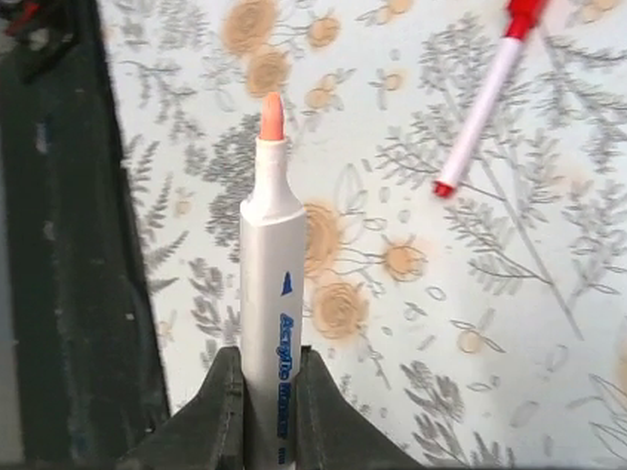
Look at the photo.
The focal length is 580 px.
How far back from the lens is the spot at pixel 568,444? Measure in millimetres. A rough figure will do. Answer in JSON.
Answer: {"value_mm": 212}
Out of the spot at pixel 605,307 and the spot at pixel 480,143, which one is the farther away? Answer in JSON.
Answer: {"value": "spot at pixel 480,143"}
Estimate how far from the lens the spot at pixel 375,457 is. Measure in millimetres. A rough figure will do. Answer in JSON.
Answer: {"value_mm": 79}
